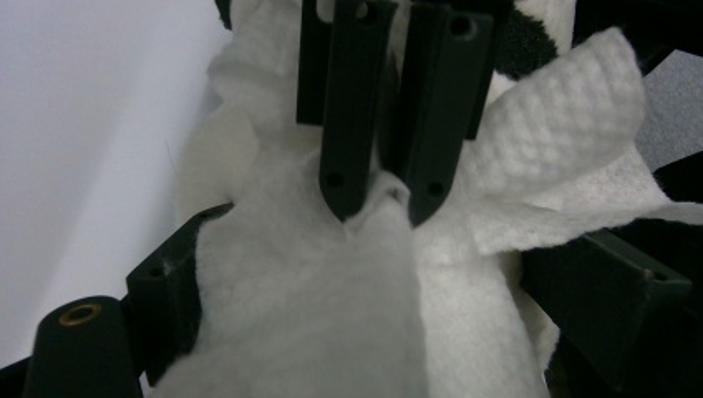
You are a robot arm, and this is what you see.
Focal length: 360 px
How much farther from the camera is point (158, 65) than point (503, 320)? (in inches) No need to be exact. Approximately 7 inches.
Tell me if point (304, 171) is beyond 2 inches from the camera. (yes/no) Yes.
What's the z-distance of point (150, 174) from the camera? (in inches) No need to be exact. Approximately 8 inches.
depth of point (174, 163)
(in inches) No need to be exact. Approximately 8 inches.
